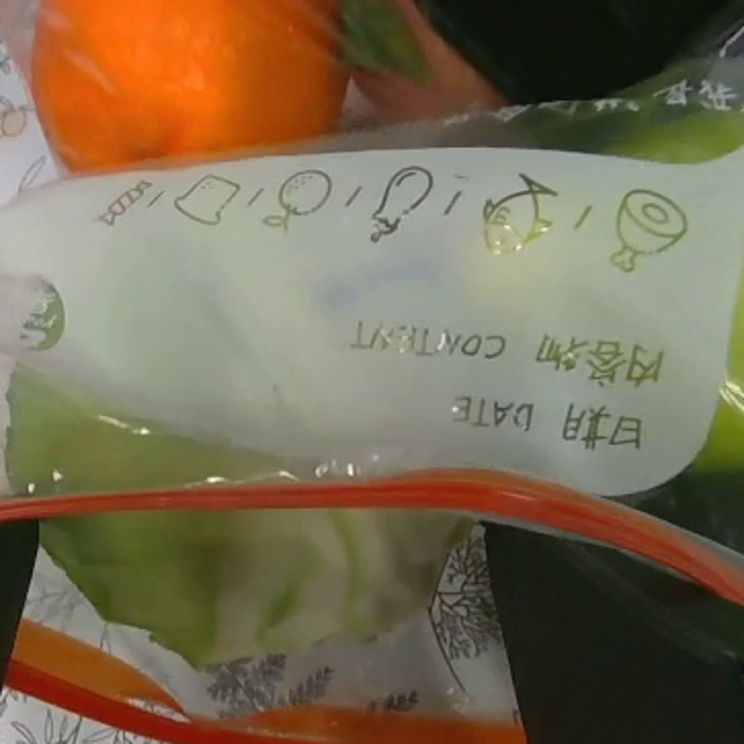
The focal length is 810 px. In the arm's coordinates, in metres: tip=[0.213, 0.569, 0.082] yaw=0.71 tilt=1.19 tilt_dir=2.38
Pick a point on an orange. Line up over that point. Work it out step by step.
Orange: at (189, 23)
Spot straight below the gripper: (257, 514)
Gap right in the picture ≈ -0.006 m
Gap up in the picture ≈ 0.088 m
Picture right, in the arm's axes = (cos(yaw), sin(yaw)) = (cos(0.71), sin(0.71)) = (0.758, 0.652)
Picture up, in the arm's axes = (-sin(yaw), cos(yaw)) = (-0.652, 0.758)
Move = gap right · picture right + gap up · picture up = -0.006 · (0.758, 0.652) + 0.088 · (-0.652, 0.758) = (-0.062, 0.063) m
Target = tip + move = (0.213, 0.569) + (-0.062, 0.063) = (0.151, 0.632) m
Length of the move = √((-0.062)² + 0.063²) = 0.088 m
Lined up before moving (within 0.02 m)? 0.088 ≥ 0.02, so no
